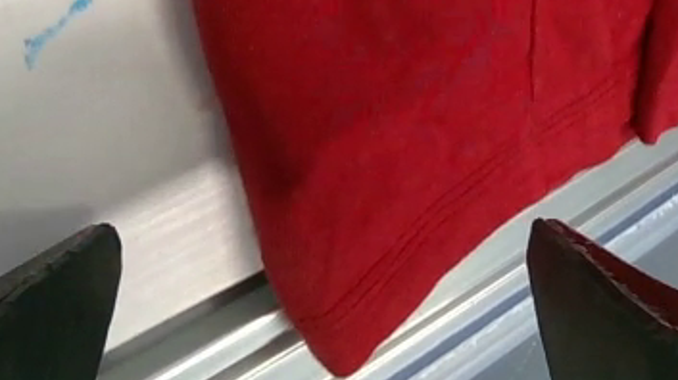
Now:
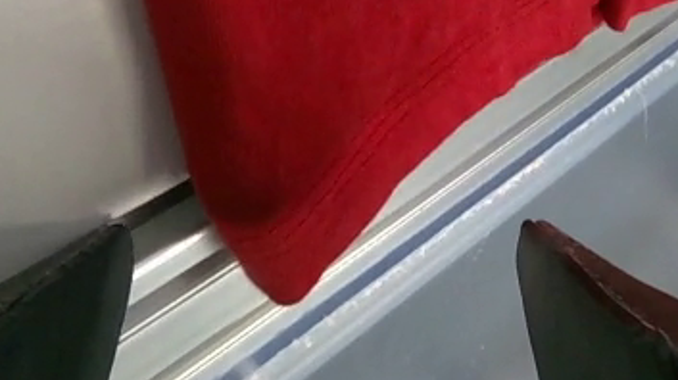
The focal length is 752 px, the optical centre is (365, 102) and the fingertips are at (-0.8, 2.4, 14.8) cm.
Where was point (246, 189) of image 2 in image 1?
[305, 278]
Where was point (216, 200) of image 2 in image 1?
[282, 286]
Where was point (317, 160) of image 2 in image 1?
[367, 256]
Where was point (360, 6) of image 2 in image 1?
[400, 133]
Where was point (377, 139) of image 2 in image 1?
[419, 239]
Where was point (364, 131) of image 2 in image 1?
[408, 233]
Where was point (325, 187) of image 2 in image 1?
[374, 278]
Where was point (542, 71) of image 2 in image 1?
[578, 182]
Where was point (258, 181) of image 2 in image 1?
[315, 272]
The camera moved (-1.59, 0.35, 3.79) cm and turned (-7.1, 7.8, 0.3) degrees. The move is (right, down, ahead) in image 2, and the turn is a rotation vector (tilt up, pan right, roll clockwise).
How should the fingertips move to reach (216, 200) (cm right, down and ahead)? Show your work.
Same point in image 1: (282, 286)
Lens distortion: small
Without the rotation = (282, 286) rotated by (7.1, -7.8, -0.3) degrees = (180, 193)
Shift in x = 180 - 216 = -36 px
Pixels from centre = 180 - 365 = -185 px
Depth = (focal length * move right - pixels from centre * move ahead) / shift = (752 * (-1.59) - (-185) * 3.79) / (-36) = (-1195.68 - (-701.15)) / (-36) = -494.53 / (-36) = 13.7 cm
Right of the camera = (x - centre x) * depth / focal length = (216 - 365) * 13.7 / 752 = -2.7 cm
Down from the camera = (y - centre y) * depth / focal length = (200 - 102) * 13.7 / 752 = 1.8 cm
From the fingertips = (right, down, depth) - fingertips = (-2.7, 1.8, 13.7) - (-0.8, 2.4, 14.8) = (-1.9, -0.6, -1.1) cm
If I closed now, would that point be between the fingertips? maybe
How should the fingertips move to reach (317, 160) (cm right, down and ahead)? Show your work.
Same point in image 1: (367, 256)
Lens distortion: small
Without the rotation = (367, 256) rotated by (7.1, -7.8, -0.3) degrees = (265, 162)
Shift in x = 265 - 317 = -52 px
Pixels from centre = 265 - 365 = -100 px
Depth = (focal length * move right - pixels from centre * move ahead) / shift = (752 * (-1.59) - (-100) * 3.79) / (-52) = (-1195.68 - (-379)) / (-52) = -816.68 / (-52) = 15.7 cm
Right of the camera = (x - centre x) * depth / focal length = (317 - 365) * 15.7 / 752 = -1.0 cm
Down from the camera = (y - centre y) * depth / focal length = (160 - 102) * 15.7 / 752 = 1.2 cm
From the fingertips = (right, down, depth) - fingertips = (-1.0, 1.2, 15.7) - (-0.8, 2.4, 14.8) = (-0.2, -1.2, 0.9) cm
If I closed now, would that point be between the fingertips? no
